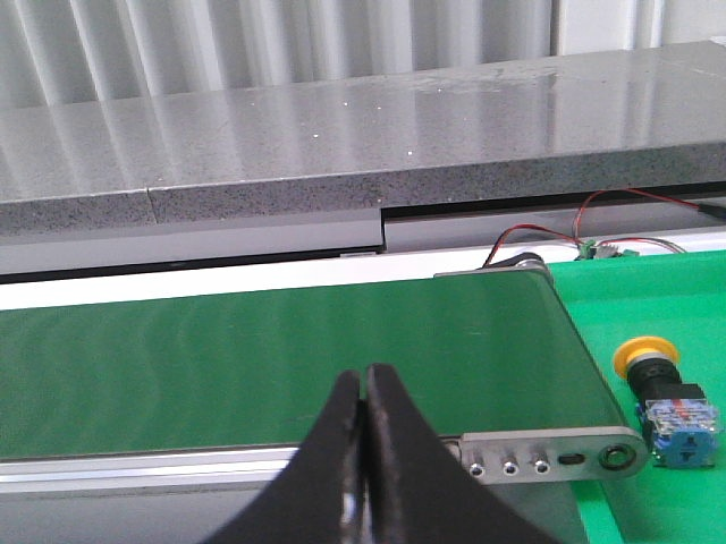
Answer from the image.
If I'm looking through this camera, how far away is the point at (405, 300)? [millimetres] approximately 365 millimetres
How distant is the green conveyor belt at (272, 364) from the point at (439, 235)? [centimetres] approximately 29 centimetres
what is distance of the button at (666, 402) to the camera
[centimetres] approximately 31 centimetres
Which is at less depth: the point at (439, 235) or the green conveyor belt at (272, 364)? the green conveyor belt at (272, 364)
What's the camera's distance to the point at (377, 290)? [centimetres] approximately 38 centimetres
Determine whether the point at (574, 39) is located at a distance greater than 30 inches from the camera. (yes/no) yes
